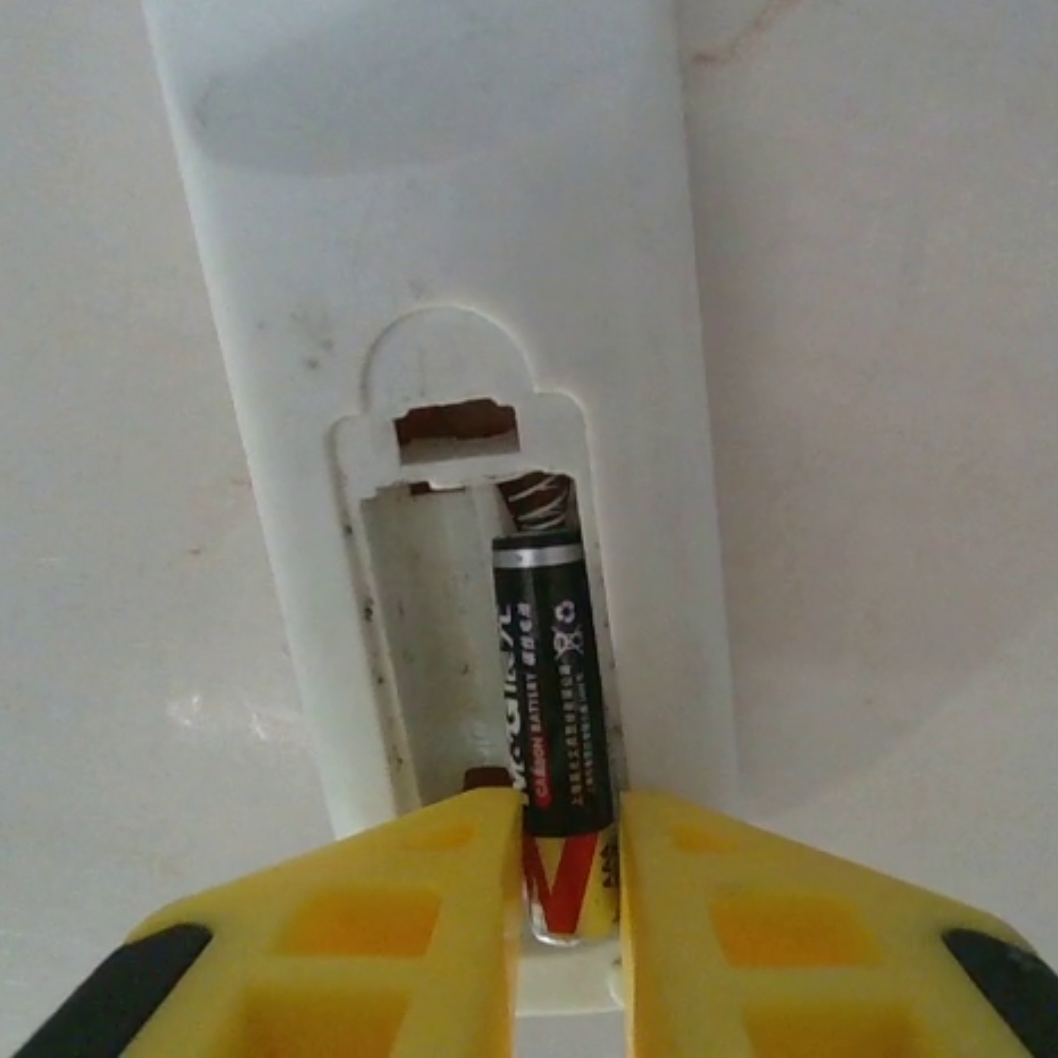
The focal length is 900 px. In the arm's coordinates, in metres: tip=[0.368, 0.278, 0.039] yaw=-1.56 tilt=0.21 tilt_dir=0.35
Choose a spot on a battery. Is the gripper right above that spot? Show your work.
Battery: pixel (555, 695)
Going straight down, the gripper lands at: (573, 832)
Error right in the picture ≈ -0.002 m
Error up in the picture ≈ 0.016 m
Picture right, in the arm's axes = (cos(yaw), sin(yaw)) = (cos(-1.56), sin(-1.56)) = (0.011, -1.000)
Picture up, in the arm's axes = (-sin(yaw), cos(yaw)) = (1.000, 0.011)
Move = error right × picture right + error up × picture up = -0.002 × (0.011, -1.000) + 0.016 × (1.000, 0.011) = (0.016, 0.002) m
Target = tip + move = (0.368, 0.278) + (0.016, 0.002) = (0.384, 0.280) m
Distance to move = √(0.016² + 0.002²) = 0.016 m
Lined up (within 0.02 m)? 0.016 < 0.02, so yes
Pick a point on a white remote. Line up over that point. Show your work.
White remote: pixel (452, 264)
Going straight down, the gripper lands at: (573, 832)
Error right in the picture ≈ -0.011 m
Error up in the picture ≈ 0.057 m
Picture right, in the arm's axes = (cos(yaw), sin(yaw)) = (cos(-1.56), sin(-1.56)) = (0.011, -1.000)
Picture up, in the arm's axes = (-sin(yaw), cos(yaw)) = (1.000, 0.011)
Move = error right × picture right + error up × picture up = -0.011 × (0.011, -1.000) + 0.057 × (1.000, 0.011) = (0.057, 0.012) m
Target = tip + move = (0.368, 0.278) + (0.057, 0.012) = (0.425, 0.290) m
Distance to move = √(0.057² + 0.012²) = 0.058 m
Already lined up (within 0.02 m)? 0.058 ≥ 0.02, so no
